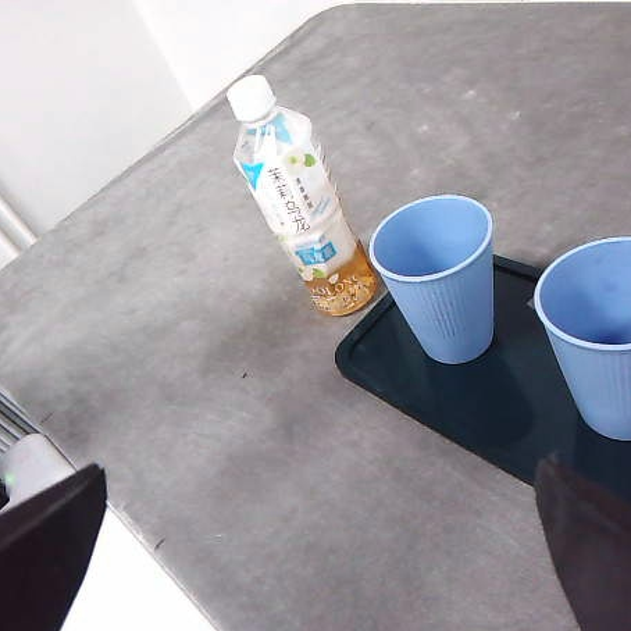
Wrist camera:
Along the approach axis only, how far from the fingertips to the pale bottle? (in cm) Number only.
35.5
If you want to line up with the pale bottle, is it a left or a right move?
left
